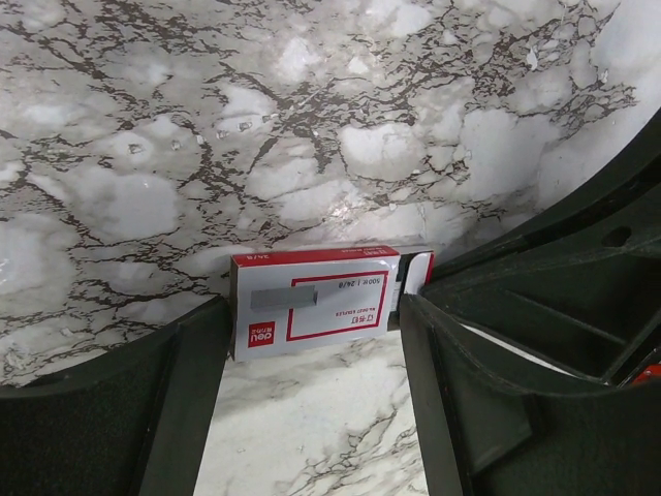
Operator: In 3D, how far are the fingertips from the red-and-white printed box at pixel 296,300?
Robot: Approx. 0.8 centimetres.
